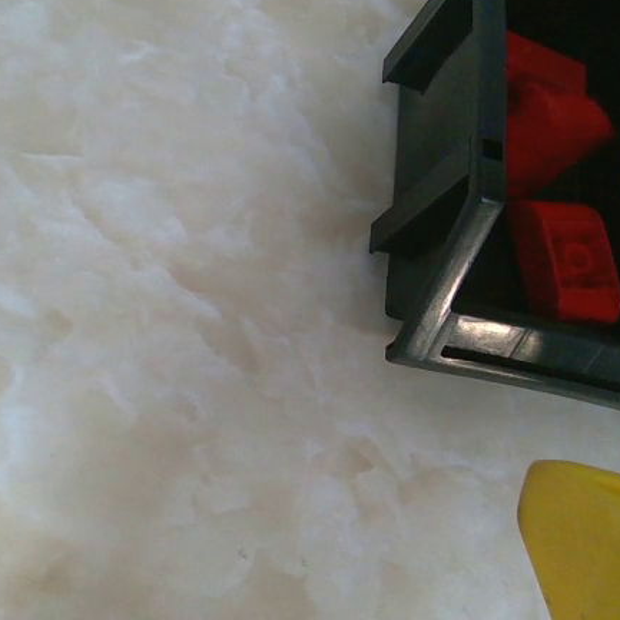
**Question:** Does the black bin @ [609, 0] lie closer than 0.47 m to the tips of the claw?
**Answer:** Yes.

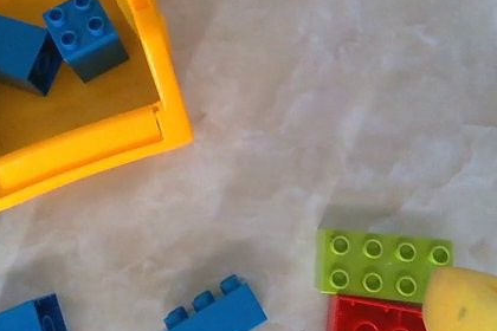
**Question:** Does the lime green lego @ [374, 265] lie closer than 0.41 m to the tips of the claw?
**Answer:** Yes.

